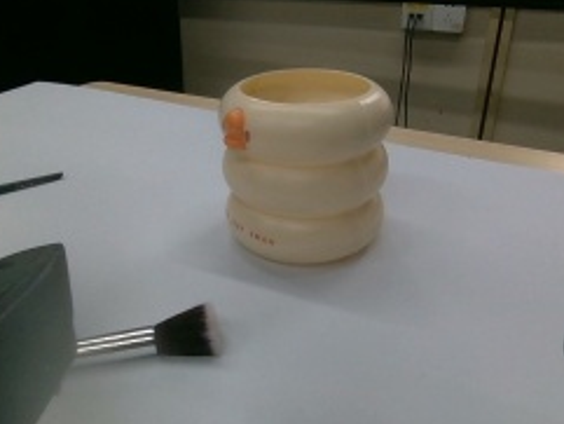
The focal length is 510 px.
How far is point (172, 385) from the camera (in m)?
0.23
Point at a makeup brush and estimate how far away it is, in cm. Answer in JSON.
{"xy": [153, 336], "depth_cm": 24.0}
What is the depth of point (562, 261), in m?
0.30
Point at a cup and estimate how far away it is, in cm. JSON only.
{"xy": [307, 165], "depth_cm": 27.1}
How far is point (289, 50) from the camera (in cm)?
165.5
